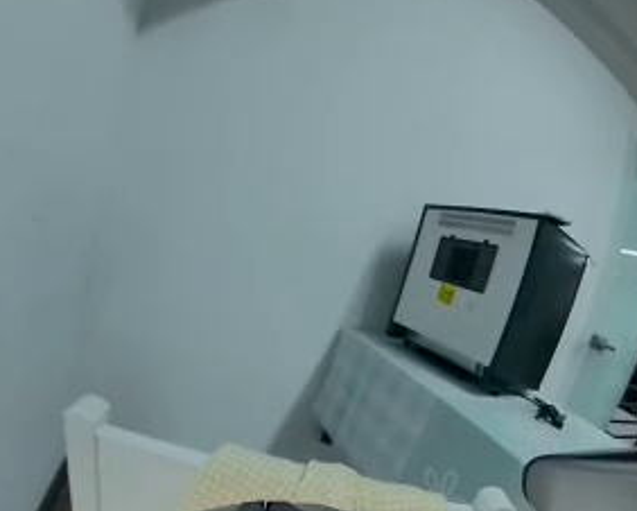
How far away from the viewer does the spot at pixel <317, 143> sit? 119.1 cm
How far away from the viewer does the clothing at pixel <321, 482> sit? 20.3 cm
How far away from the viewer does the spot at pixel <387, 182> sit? 128.5 cm
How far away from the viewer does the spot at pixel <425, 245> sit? 112.8 cm
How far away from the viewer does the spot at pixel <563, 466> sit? 11.1 cm
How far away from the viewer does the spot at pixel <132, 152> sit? 100.3 cm
